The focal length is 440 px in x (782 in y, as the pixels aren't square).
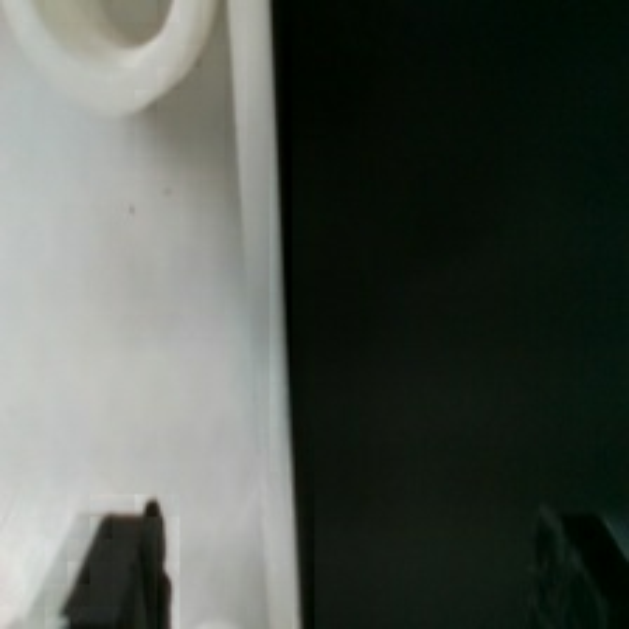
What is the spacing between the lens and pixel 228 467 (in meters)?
0.114

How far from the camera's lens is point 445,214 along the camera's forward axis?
0.359 ft

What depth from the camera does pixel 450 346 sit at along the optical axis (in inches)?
4.60

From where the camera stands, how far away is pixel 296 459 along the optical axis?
11.9 cm

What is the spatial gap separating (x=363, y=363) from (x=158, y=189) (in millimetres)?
55

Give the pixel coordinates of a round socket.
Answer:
[136, 40]

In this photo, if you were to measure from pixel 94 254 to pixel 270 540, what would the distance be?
0.054 metres

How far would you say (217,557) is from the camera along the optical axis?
0.394 ft

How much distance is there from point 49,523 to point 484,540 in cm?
11.9

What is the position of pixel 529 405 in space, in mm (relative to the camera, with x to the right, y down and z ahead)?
(58, 15, 122)

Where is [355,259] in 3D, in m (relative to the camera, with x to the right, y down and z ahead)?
(0.009, -0.007, 0.110)

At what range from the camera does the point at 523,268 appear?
114 mm

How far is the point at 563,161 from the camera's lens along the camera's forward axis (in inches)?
4.30

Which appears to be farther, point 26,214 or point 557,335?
point 557,335

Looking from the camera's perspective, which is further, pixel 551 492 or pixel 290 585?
pixel 551 492

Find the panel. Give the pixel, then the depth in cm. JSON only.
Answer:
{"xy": [113, 310], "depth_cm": 10.4}

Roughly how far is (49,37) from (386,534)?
0.103 m

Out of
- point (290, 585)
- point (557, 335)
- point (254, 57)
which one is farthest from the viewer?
point (557, 335)

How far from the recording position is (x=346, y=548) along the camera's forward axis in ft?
0.413
